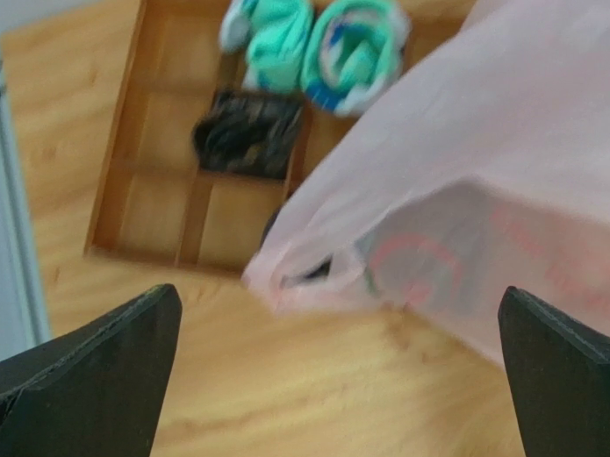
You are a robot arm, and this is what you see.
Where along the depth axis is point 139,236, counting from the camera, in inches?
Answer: Point 139,236 sits about 22.1in away.
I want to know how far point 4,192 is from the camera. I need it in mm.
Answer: Point 4,192 sits about 631mm away.
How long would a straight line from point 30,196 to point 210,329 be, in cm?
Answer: About 23.6cm.
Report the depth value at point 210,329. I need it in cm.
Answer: Somewhere near 53.8cm.
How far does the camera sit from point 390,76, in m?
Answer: 0.456m.
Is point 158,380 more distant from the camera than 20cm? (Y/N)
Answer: N.
